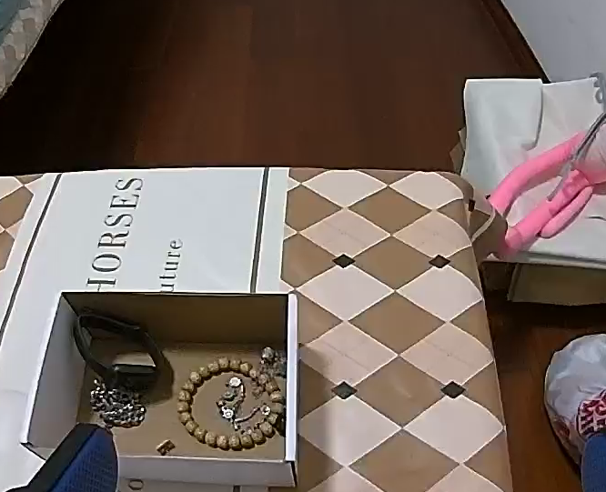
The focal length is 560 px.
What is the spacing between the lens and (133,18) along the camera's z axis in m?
1.614

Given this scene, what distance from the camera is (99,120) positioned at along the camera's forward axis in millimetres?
1307

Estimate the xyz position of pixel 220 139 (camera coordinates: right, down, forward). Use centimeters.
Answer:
(-18.8, -24.1, 125.1)

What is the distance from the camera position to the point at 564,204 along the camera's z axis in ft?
2.736

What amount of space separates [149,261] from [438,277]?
25.5 centimetres

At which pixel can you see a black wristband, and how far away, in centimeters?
(121,347), 43.5 centimeters

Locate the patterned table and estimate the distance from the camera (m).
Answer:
(398, 470), 0.373 m

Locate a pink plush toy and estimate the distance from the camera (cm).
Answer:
[599, 152], 81.5 cm

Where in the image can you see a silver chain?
(116, 408)

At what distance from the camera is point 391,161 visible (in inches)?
47.28

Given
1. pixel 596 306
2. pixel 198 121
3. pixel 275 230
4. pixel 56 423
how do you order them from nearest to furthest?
1. pixel 56 423
2. pixel 275 230
3. pixel 596 306
4. pixel 198 121

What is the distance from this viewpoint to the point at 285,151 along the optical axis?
1.224m

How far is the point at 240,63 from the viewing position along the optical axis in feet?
4.702

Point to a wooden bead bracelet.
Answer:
(230,406)

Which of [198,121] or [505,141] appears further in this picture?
[198,121]

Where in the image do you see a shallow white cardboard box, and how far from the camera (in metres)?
(162, 467), 0.332 metres

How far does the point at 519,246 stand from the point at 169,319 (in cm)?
56.5

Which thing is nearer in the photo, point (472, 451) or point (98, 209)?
point (472, 451)

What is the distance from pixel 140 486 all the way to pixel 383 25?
1474 millimetres

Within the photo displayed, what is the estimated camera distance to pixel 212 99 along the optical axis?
1.339 meters

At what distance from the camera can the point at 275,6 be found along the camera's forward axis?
5.319 ft

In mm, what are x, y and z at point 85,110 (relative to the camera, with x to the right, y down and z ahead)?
(-561, -348, 1336)

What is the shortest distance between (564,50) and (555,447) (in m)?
0.879
